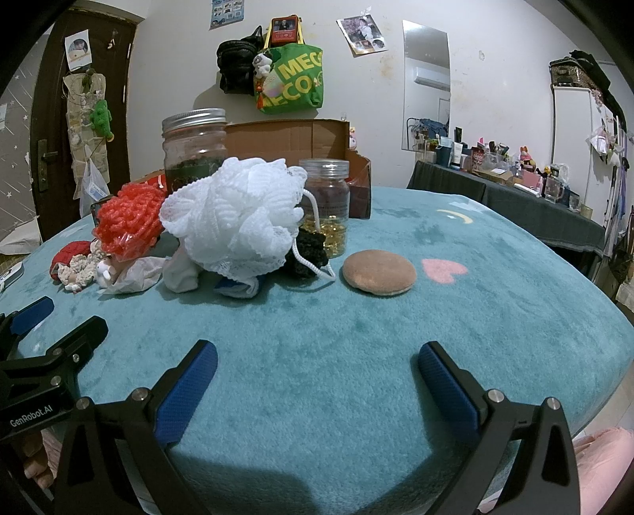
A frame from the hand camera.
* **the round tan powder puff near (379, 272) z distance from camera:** 6.4 in.
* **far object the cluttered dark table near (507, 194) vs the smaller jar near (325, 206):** The cluttered dark table.
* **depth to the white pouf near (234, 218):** 4.4 in.
